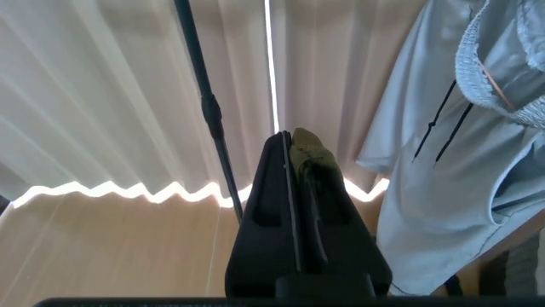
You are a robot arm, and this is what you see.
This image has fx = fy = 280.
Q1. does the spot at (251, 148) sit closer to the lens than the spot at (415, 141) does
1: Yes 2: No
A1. 2

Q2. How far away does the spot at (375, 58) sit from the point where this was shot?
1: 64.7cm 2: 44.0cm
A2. 1

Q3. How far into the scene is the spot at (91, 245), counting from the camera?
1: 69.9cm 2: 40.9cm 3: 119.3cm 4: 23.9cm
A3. 3

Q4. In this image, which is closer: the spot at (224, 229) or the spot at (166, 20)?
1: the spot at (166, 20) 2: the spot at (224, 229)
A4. 1

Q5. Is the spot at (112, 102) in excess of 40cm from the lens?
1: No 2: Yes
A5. 2

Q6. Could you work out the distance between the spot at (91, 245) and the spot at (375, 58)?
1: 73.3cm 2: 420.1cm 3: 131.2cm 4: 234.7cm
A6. 3

